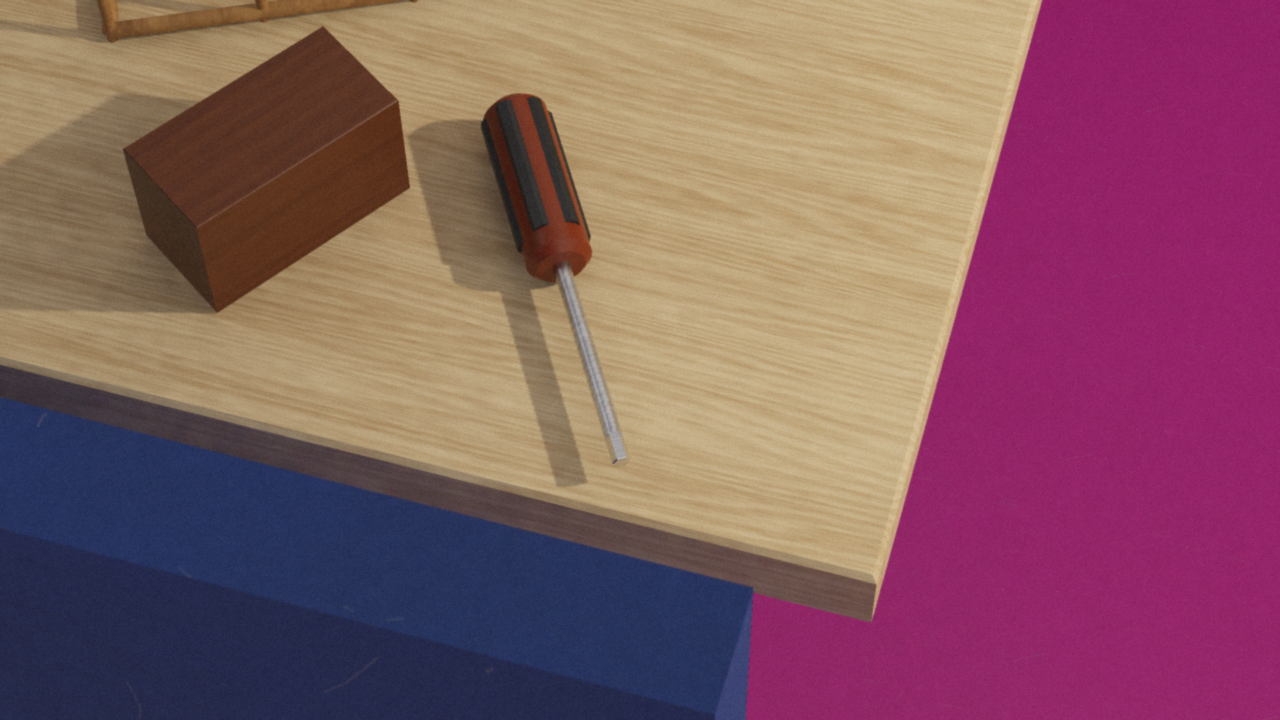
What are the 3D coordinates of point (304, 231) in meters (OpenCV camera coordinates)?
(-0.114, -0.044, 0.901)

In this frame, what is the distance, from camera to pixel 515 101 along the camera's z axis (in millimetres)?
918

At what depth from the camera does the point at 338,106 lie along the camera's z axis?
88.5cm

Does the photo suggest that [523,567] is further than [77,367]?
No

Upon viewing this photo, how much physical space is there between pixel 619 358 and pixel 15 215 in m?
0.219

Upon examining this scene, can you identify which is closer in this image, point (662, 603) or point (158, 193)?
point (662, 603)

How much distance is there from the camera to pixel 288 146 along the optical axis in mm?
876

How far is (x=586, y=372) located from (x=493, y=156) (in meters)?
0.094

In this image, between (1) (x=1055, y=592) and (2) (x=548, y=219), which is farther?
(1) (x=1055, y=592)

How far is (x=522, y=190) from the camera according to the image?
89.8 centimetres

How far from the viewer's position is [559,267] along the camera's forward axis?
889 millimetres

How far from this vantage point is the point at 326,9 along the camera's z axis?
0.968 meters

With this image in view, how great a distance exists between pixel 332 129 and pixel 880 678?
880 mm

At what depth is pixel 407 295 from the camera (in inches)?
35.52

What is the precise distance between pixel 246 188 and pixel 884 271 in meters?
0.218

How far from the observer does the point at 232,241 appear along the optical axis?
0.876 metres

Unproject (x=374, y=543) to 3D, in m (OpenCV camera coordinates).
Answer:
(-0.037, 0.025, 0.368)

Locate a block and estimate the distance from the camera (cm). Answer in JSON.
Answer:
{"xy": [269, 168], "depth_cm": 87.1}
